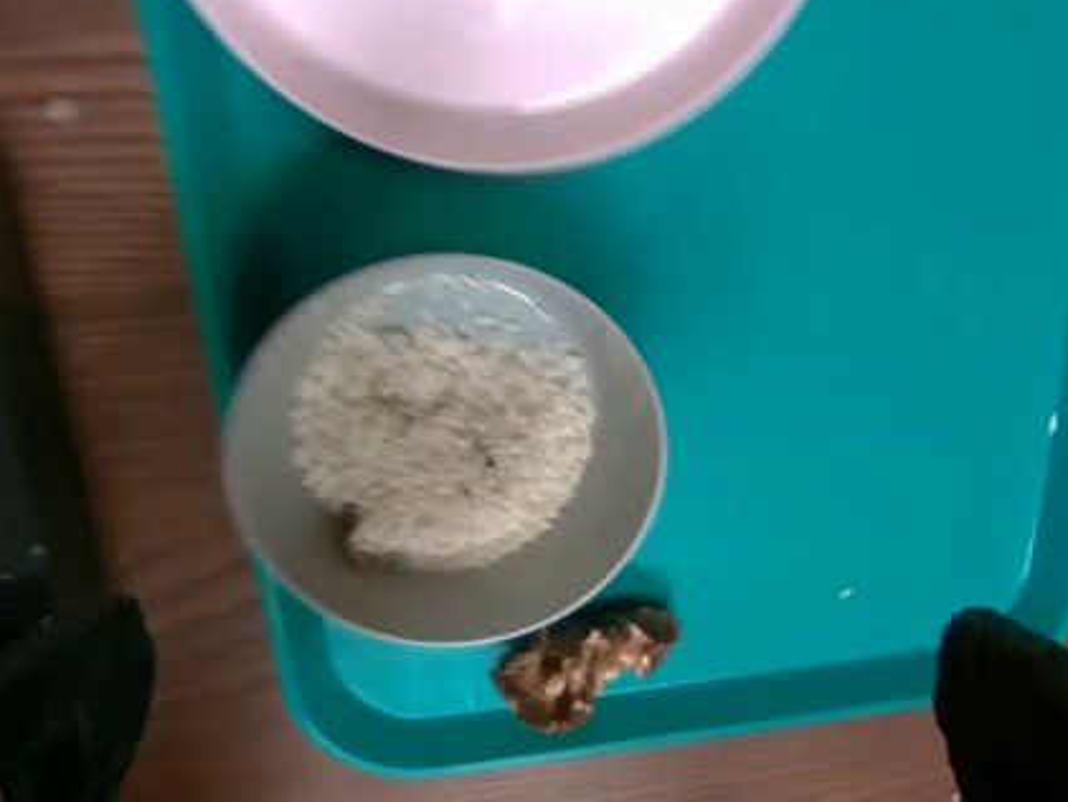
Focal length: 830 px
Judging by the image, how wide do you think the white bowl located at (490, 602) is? Around 12.5 cm.
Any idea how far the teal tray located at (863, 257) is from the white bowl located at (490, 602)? Around 16.7 cm.
